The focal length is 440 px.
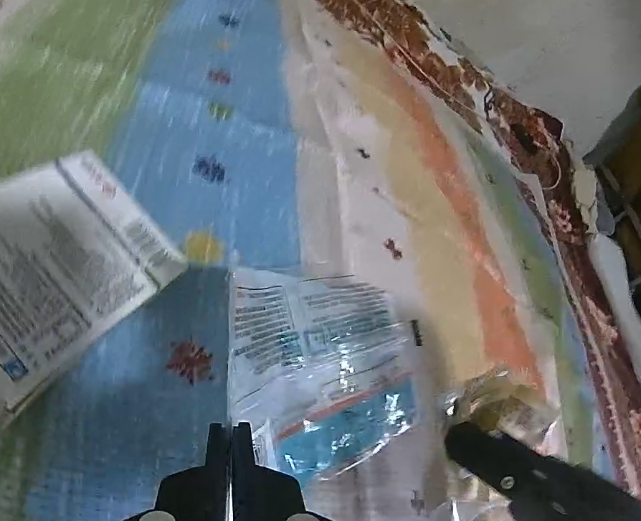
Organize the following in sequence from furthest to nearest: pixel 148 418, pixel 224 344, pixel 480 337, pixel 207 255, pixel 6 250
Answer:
pixel 480 337 → pixel 207 255 → pixel 224 344 → pixel 148 418 → pixel 6 250

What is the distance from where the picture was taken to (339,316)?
0.224m

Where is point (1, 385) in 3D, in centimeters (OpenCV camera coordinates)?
(-8.9, 3.3, 9.6)

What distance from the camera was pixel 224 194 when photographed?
24.3 centimetres

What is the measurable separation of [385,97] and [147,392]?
49.2 centimetres

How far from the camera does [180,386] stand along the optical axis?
0.539ft

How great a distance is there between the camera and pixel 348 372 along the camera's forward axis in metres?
0.210

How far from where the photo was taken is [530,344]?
449mm

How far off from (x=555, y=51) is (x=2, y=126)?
1253 mm

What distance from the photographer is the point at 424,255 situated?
358 mm

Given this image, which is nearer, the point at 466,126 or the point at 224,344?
the point at 224,344

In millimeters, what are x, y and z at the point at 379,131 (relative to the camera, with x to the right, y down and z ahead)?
(65, -135, 447)

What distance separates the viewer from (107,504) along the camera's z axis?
0.391 feet

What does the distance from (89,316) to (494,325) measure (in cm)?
36.2

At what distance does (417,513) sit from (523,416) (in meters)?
0.079

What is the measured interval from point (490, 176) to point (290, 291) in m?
0.595

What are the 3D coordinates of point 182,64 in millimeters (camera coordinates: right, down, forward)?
(-94, -151, 297)

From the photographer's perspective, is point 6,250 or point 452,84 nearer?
point 6,250

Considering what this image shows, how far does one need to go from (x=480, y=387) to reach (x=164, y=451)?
0.152 m

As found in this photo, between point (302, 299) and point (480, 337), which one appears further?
point (480, 337)

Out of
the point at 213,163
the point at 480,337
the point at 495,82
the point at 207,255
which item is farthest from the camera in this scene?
the point at 495,82

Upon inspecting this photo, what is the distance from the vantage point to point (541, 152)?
3.292ft

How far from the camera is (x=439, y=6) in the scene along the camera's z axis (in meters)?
0.907
